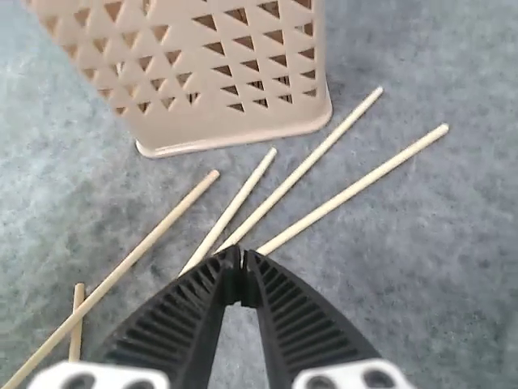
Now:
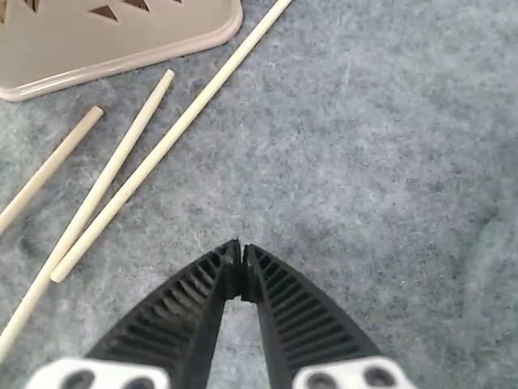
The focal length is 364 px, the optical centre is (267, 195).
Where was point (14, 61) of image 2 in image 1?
[162, 132]
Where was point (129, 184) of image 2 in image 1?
[238, 232]
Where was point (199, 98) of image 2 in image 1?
[295, 172]
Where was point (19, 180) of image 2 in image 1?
[152, 219]
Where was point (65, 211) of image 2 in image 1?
[185, 247]
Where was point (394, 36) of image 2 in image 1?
[453, 139]
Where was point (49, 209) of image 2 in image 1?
[173, 244]
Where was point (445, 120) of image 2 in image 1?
[493, 211]
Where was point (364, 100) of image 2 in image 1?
[427, 188]
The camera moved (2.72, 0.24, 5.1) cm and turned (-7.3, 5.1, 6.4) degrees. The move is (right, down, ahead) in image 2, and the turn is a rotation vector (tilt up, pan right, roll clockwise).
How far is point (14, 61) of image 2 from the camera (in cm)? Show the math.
Match in image 1: (162, 132)
Lens distortion: small
With the camera's turn undone = (162, 132) rotated by (7.3, -5.1, -6.4) degrees = (113, 95)
Shift in x = 113 - 14 = 99 px
Pixels from centre = 113 - 267 = -154 px
Depth = (focal length * move right - pixels from centre * move ahead) / shift = (364 * 2.72 - (-154) * 5.1) / 99 = (990.08 - (-785.4)) / 99 = 1775.48 / 99 = 17.9 cm
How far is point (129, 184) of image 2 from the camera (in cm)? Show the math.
Match in image 1: (238, 232)
Lens distortion: small
With the camera's turn undone = (238, 232) rotated by (7.3, -5.1, -6.4) degrees = (207, 191)
Shift in x = 207 - 129 = 78 px
Pixels from centre = 207 - 267 = -60 px
Depth = (focal length * move right - pixels from centre * move ahead) / shift = (364 * 2.72 - (-60) * 5.1) / 78 = (990.08 - (-306)) / 78 = 1296.08 / 78 = 16.6 cm
